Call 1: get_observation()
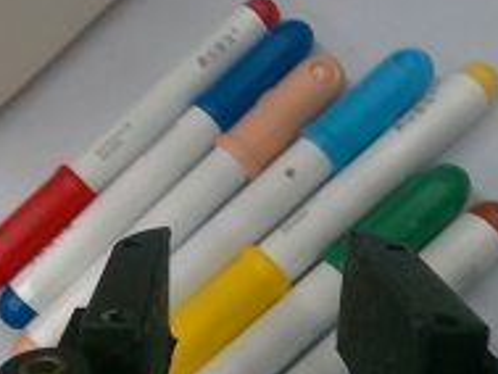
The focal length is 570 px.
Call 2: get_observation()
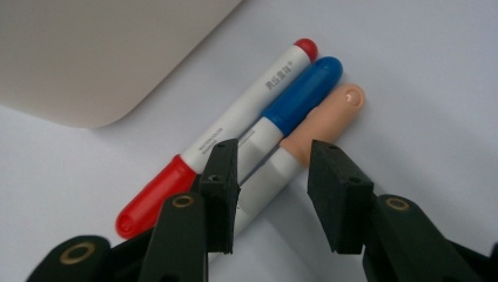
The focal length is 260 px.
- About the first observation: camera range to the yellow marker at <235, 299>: 15.6cm
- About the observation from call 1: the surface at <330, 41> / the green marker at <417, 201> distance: 7.1cm
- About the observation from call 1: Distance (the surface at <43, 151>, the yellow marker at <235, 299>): 9.3cm
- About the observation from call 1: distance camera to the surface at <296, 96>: 18.0cm
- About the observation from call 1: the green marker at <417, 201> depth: 16.2cm
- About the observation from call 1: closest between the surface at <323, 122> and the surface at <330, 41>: The surface at <323, 122>
